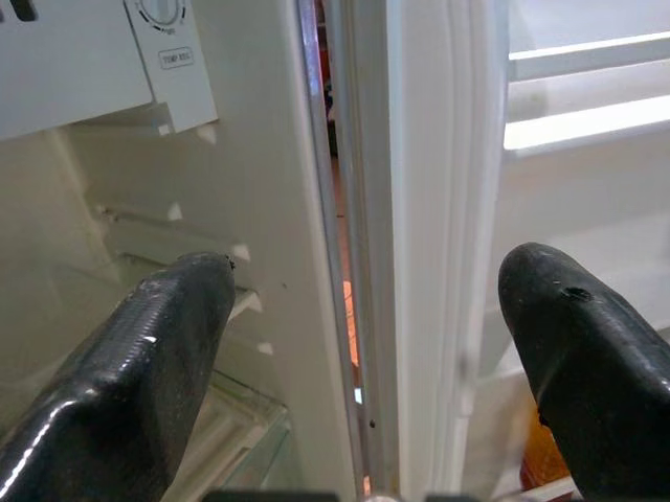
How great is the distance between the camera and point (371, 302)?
0.382 m

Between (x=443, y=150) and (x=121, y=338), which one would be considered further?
(x=443, y=150)

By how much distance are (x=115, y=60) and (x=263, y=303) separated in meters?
0.256

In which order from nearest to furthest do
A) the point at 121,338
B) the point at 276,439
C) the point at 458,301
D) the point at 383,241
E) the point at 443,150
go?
the point at 121,338 → the point at 443,150 → the point at 458,301 → the point at 383,241 → the point at 276,439

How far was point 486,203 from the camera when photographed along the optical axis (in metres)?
0.249

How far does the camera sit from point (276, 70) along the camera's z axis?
0.986 ft

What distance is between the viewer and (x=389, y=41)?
263 millimetres

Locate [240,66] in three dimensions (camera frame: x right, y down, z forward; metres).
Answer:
(-0.073, -0.137, 0.311)

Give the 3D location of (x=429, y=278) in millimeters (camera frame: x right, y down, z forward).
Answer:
(68, 20, 315)

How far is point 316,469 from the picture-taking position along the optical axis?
1.828 ft

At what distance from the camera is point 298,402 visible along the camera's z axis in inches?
19.65

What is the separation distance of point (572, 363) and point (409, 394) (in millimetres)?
348

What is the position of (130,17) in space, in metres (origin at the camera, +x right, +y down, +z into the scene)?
(-0.134, -0.151, 0.271)

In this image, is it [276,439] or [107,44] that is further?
[276,439]

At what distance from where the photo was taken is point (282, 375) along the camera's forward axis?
48.9cm

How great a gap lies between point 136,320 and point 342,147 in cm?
27.0

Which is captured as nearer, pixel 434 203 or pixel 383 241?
pixel 434 203

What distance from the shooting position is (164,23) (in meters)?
0.290

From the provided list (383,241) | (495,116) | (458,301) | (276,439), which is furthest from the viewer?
(276,439)

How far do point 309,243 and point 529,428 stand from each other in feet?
1.236

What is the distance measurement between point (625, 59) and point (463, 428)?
28.8 centimetres

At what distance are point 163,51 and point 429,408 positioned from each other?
35.7 centimetres

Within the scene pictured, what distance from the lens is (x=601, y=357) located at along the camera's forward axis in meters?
0.065
